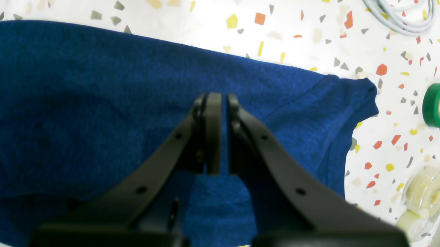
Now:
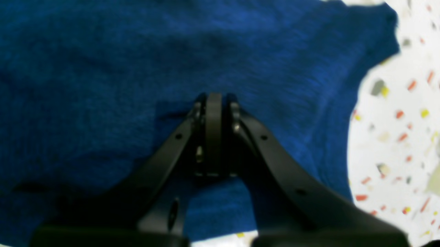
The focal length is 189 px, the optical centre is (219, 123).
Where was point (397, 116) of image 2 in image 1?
[366, 167]
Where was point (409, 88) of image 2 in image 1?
[376, 147]
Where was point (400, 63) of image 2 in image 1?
[369, 128]
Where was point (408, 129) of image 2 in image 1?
[375, 178]
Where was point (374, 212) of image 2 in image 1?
hidden
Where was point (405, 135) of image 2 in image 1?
[374, 182]
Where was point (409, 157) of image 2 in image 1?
[379, 201]
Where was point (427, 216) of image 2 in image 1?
out of view
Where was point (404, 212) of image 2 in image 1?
out of view
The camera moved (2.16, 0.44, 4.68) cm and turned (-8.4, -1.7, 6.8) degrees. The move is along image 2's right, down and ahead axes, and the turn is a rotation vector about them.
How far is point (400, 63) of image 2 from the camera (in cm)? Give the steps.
Same point in image 1: (369, 128)
Lens distortion: small
Corrected for the turn = (369, 128) rotated by (8.4, 1.7, -6.8) degrees = (378, 81)
Disparity in x = 378 - 400 = -22 px
Pixels from centre = 378 - 219 = 159 px
Depth = (focal length × move right - pixels from centre × move ahead) / disparity = (189 × 2.16 - 159 × 4.68) / (-22) = (408.24 - 744.12) / (-22) = -335.88 / (-22) = 15.3 cm
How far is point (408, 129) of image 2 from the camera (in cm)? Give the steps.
Same point in image 1: (375, 178)
Lens distortion: small
Corrected for the turn = (375, 178) rotated by (8.4, 1.7, -6.8) degrees = (385, 131)
Disparity in x = 385 - 408 = -23 px
Pixels from centre = 385 - 219 = 166 px
Depth = (focal length × move right - pixels from centre × move ahead) / disparity = (189 × 2.16 - 166 × 4.68) / (-23) = (408.24 - 776.88) / (-23) = -368.64 / (-23) = 16.0 cm
